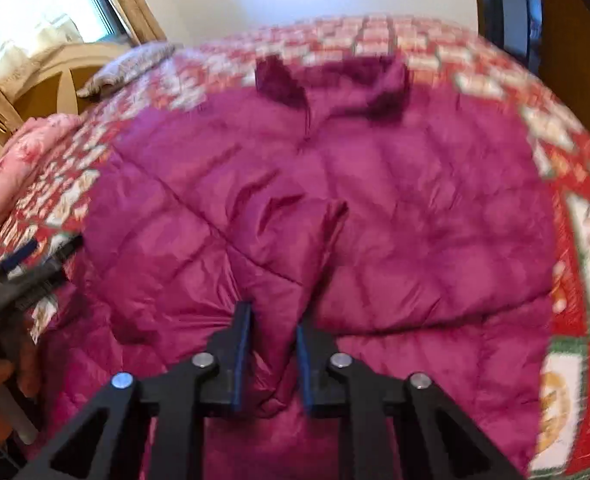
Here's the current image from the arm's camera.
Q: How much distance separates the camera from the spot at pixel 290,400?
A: ~11.2 cm.
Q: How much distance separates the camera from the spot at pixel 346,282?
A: ~14.9 cm.
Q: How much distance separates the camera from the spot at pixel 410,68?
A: ~37.1 cm.
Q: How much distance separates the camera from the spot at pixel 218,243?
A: ~15.1 cm.
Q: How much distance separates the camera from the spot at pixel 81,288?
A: ~17.8 cm.
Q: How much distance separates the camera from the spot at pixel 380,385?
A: ~7.0 cm.
